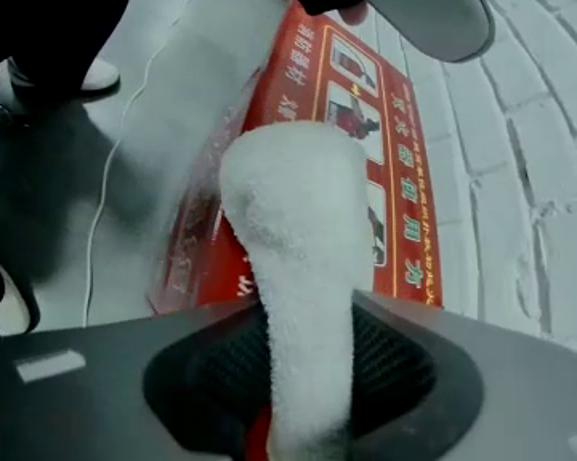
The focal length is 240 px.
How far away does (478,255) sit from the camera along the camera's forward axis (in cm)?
21.3

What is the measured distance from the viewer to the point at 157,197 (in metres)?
0.62

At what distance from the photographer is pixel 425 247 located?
0.631ft

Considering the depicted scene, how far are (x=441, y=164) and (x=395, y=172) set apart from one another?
13.0 cm

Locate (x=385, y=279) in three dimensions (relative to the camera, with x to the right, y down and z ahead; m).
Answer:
(0.065, 0.035, 0.162)

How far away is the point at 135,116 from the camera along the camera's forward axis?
61.6 cm

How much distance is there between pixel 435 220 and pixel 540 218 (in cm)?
10.6

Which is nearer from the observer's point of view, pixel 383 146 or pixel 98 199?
pixel 383 146

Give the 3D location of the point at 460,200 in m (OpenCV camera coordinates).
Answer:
(0.194, -0.025, 0.237)

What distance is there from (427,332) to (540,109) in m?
0.29

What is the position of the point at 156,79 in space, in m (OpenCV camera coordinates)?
(-0.448, -0.462, 0.658)

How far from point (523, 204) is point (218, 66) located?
967 mm

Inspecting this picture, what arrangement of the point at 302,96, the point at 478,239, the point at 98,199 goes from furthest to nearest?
the point at 98,199 > the point at 478,239 > the point at 302,96

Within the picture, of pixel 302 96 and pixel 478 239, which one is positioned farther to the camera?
pixel 478 239

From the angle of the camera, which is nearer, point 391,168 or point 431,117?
point 391,168

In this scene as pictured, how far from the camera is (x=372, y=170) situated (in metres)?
0.18

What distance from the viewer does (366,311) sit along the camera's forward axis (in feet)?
0.28

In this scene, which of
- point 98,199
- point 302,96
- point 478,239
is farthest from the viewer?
point 98,199

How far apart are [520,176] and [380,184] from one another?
163 millimetres

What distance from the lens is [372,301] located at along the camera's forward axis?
0.09 meters

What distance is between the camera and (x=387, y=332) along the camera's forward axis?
75 mm

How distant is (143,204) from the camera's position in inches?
23.57

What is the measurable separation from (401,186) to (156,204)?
611 mm
